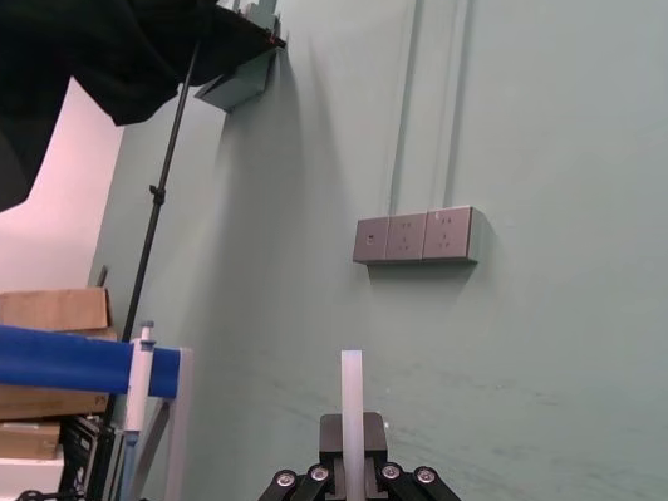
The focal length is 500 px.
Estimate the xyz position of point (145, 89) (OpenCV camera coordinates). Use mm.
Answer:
(-479, -408, 1235)

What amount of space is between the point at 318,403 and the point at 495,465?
1.318 feet

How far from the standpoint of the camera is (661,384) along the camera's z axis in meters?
0.586

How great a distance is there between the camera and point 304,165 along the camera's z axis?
124.5cm

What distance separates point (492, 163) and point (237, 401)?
2.727 feet

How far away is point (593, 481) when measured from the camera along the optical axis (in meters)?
0.614

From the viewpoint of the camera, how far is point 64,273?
2407 mm

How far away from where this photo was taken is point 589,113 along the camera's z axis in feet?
2.387

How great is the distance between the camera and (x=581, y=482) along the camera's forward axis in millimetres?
623

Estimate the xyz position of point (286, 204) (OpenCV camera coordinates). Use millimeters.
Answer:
(-121, -119, 1266)

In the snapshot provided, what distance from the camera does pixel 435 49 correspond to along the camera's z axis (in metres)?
0.994

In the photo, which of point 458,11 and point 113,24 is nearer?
point 458,11

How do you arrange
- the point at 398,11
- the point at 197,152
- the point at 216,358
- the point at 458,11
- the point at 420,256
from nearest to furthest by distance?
the point at 420,256, the point at 458,11, the point at 398,11, the point at 216,358, the point at 197,152

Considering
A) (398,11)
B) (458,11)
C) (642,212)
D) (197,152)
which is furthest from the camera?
(197,152)

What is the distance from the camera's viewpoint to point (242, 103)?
1.590m

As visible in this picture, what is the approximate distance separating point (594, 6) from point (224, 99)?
113.2 centimetres

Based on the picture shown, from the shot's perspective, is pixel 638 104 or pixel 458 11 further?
pixel 458 11

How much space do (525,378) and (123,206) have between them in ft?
6.878

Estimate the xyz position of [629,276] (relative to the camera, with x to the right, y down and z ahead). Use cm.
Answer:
(37.8, 3.4, 63.8)

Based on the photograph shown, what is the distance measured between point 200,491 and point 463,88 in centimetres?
115.0

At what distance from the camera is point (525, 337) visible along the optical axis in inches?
28.43

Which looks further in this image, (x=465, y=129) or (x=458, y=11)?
(x=458, y=11)

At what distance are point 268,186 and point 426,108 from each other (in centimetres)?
53.6
